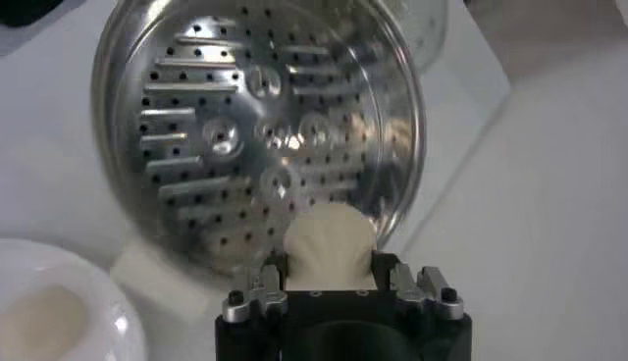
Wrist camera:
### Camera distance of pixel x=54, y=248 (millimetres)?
That's 358 mm.

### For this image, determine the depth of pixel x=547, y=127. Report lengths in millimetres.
Looks like 599 mm.

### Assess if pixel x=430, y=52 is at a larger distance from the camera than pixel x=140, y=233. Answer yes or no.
yes

